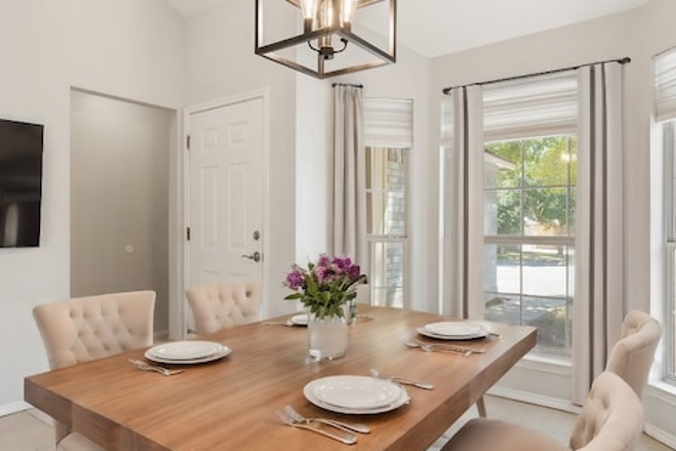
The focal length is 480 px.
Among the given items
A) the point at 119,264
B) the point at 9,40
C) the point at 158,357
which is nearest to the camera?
the point at 158,357

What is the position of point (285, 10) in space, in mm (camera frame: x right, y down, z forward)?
(-385, -1591, 3505)

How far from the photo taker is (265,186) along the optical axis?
145 inches

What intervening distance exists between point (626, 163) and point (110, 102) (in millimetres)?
4422

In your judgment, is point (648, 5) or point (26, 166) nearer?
point (648, 5)

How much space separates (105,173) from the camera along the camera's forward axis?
4.74m

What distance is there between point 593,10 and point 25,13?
375 centimetres

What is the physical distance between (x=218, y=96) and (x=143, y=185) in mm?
1544

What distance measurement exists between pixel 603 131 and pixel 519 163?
675 mm

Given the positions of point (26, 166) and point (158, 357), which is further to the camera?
point (26, 166)

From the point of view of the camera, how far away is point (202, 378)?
1.58 metres

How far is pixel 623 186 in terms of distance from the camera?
2904mm

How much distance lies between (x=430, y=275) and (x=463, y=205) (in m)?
0.66

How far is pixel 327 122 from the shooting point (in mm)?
3703

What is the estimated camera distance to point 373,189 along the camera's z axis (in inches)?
154

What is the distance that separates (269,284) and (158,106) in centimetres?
184

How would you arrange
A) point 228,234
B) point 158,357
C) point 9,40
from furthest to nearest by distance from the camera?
point 228,234 > point 9,40 > point 158,357

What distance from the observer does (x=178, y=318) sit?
441 centimetres

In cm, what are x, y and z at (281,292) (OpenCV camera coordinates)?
(-41, 49, 362)

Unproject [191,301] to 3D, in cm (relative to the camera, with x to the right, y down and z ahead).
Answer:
(-71, 36, 241)

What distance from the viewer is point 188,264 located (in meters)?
4.32

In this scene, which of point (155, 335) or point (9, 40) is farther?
point (155, 335)

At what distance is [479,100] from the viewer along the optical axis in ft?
11.3
